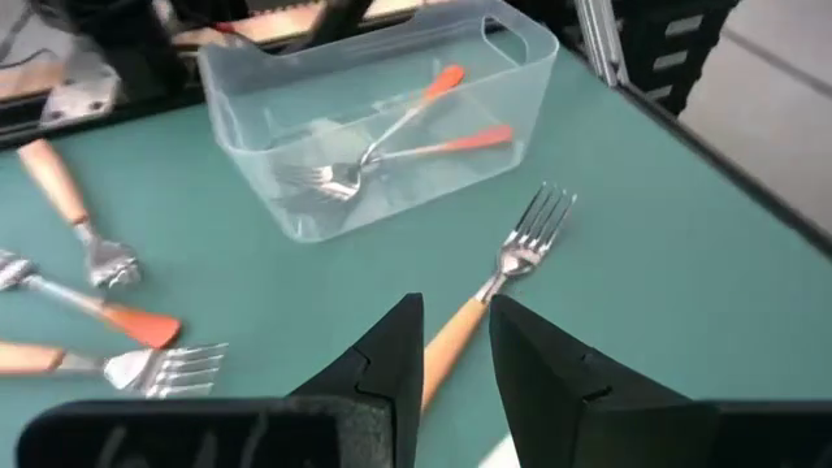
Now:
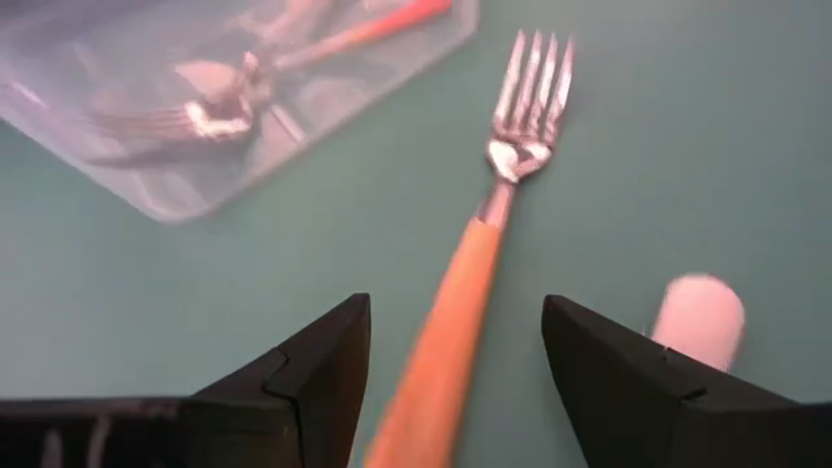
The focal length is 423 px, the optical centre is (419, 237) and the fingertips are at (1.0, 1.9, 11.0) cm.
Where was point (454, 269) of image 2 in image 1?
[450, 325]
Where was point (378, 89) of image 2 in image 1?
[446, 189]
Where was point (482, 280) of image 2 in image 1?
[466, 334]
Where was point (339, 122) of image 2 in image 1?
[414, 206]
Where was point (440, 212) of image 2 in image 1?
[455, 285]
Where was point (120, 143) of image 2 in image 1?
[279, 185]
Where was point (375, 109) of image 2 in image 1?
[438, 203]
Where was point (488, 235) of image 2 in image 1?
[478, 309]
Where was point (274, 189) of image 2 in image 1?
[363, 239]
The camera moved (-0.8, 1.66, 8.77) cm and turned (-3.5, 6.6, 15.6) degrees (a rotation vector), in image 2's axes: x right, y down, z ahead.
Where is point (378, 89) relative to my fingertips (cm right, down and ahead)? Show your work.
Match in image 1: (446, 189)
Lens distortion: small
Without the rotation = (446, 189) rotated by (3.5, -6.6, -15.6) degrees = (380, 164)
Parallax in y = 164 − 89 = 75 px
Pixels from centre = 164 − 237 = -73 px
Depth = (focal length × move down − pixels from centre × move ahead) / parallax = (423 × 1.66 − (-73) × 8.77) / 75 = (702.18 − (-640.21)) / 75 = 1342.39 / 75 = 17.9 cm
Right of the camera = (x − centre x) × depth / focal length = (378 − 419) × 17.9 / 423 = -1.7 cm
Down from the camera = (y − centre y) × depth / focal length = (89 − 237) × 17.9 / 423 = -6.3 cm
From the fingertips = (right, down, depth) − fingertips = (-1.7, -6.3, 17.9) − (1.0, 1.9, 11.0) = (-2.7, -8.2, 6.9) cm
Is that point where the fingertips would close? no
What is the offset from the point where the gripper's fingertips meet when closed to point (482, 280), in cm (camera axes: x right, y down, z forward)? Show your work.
Match in image 1: (466, 334)
Lens distortion: small
Without the rotation = (466, 334) rotated by (3.5, -6.6, -15.6) degrees = (438, 297)
Parallax in x = 438 − 482 = -44 px
Pixels from centre = 438 − 419 = 19 px
Depth = (focal length × move right − pixels from centre × move ahead) / parallax = (423 × (-0.8) − 19 × 8.77) / (-44) = (-338.4 − 166.63) / (-44) = -505.03 / (-44) = 11.5 cm
Right of the camera = (x − centre x) × depth / focal length = (482 − 419) × 11.5 / 423 = 1.7 cm
Down from the camera = (y − centre y) × depth / focal length = (280 − 237) × 11.5 / 423 = 1.2 cm
From the fingertips = (right, down, depth) − fingertips = (1.7, 1.2, 11.5) − (1.0, 1.9, 11.0) = (0.7, -0.7, 0.5) cm
Is that point where the fingertips would close? maybe
